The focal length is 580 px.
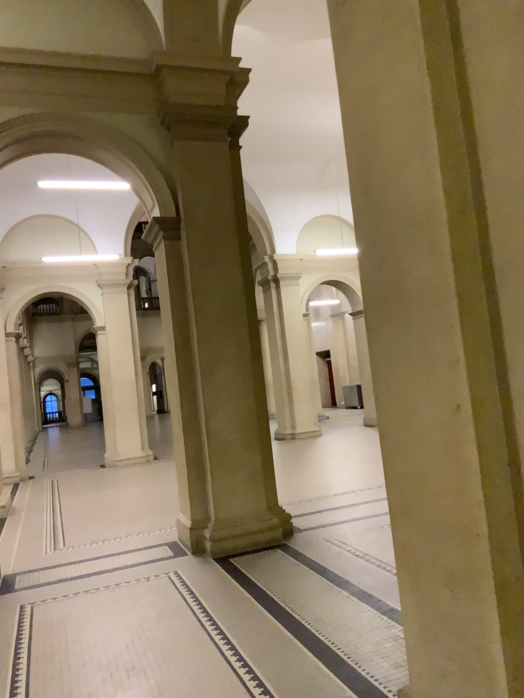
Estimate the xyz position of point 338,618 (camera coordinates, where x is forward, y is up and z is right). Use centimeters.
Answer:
(357, -171, 48)

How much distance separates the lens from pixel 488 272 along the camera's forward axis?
1726mm

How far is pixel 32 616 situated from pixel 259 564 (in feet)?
5.71

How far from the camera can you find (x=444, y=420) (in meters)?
1.82

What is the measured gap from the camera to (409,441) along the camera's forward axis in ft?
6.56

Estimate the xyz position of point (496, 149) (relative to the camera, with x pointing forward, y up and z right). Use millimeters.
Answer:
(1646, 544, 670)

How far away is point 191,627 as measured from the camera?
3693 mm

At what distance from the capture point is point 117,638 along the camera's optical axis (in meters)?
3.65

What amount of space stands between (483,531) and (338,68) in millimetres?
1718

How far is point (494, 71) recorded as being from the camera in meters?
1.63

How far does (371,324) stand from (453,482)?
2.07ft

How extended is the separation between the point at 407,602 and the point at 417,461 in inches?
21.8

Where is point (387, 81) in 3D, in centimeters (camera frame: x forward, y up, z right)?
(196, 88, 43)

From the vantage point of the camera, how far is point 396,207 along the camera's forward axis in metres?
1.97

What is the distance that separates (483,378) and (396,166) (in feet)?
2.51

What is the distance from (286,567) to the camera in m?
4.61

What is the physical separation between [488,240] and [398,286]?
0.36 metres

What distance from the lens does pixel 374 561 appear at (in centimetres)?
453
